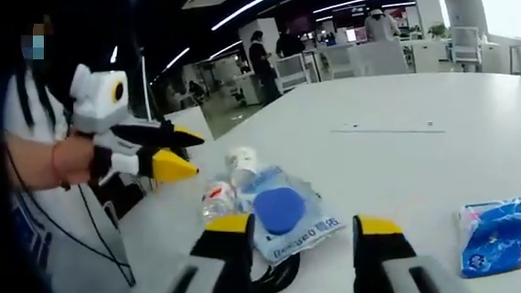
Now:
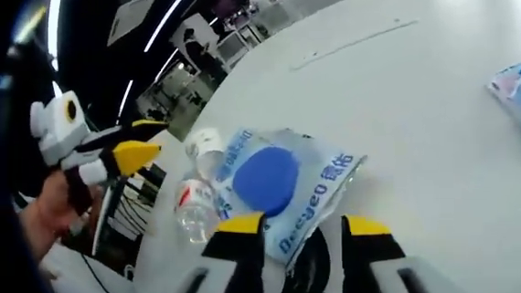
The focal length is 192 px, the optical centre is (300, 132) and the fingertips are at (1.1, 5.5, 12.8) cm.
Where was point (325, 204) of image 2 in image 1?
[310, 241]
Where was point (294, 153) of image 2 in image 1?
[305, 202]
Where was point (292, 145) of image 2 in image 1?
[306, 196]
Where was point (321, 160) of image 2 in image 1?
[320, 215]
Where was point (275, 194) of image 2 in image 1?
[281, 222]
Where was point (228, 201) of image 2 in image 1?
[246, 210]
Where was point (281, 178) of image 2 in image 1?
[289, 214]
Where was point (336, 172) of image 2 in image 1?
[325, 227]
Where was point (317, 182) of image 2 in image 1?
[311, 227]
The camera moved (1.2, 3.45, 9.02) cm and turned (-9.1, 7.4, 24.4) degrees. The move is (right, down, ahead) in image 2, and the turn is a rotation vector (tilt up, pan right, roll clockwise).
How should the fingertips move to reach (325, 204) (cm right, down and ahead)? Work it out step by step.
In image 1: (310, 241)
Lens distortion: too large to triangulate
Estimated depth ≈ 12.0 cm
Right of the camera ≈ 1.6 cm
Down from the camera ≈ 4.8 cm
From the fingertips = (right, down, depth) - fingertips = (1.6, 4.8, 12.0) - (1.1, 5.5, 12.8) = (0.5, -0.7, -0.8) cm
Between the fingers? yes
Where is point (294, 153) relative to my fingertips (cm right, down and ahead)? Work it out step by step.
In image 1: (305, 202)
Lens distortion: too large to triangulate
Estimated depth ≈ 20.0 cm
Right of the camera = (x - centre x) × depth / focal length = (294 - 300) × 20.0 / 192 = -0.6 cm
Down from the camera = (y - centre y) × depth / focal length = (153 - 132) × 20.0 / 192 = 2.2 cm
From the fingertips = (right, down, depth) - fingertips = (-0.6, 2.2, 20.0) - (1.1, 5.5, 12.8) = (-1.7, -3.3, 7.2) cm
Between the fingers? no
